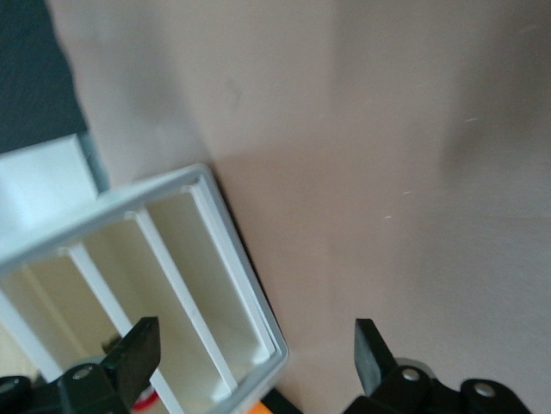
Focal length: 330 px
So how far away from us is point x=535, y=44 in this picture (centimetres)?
14.0 cm.
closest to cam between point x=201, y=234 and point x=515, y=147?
That would be point x=515, y=147.
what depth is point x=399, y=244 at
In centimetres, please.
It's about 23.9 cm away.
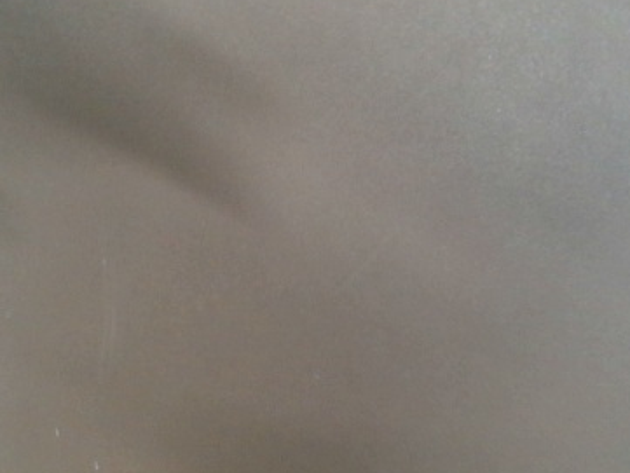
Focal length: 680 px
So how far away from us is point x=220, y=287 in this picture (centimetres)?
27.0 cm.
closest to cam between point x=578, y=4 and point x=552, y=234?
That would be point x=578, y=4.
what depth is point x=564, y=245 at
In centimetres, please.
It's about 27.8 cm away.
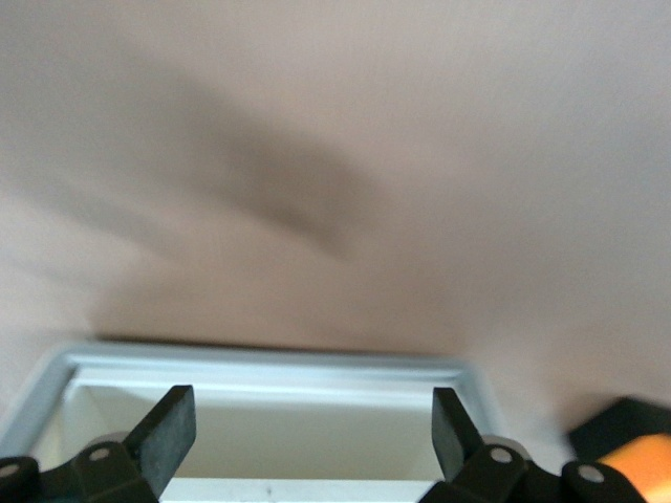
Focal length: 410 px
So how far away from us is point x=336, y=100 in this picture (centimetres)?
17.6 cm.
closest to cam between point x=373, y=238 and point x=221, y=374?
That would be point x=373, y=238.
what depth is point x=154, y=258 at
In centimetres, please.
It's about 23.2 cm away.
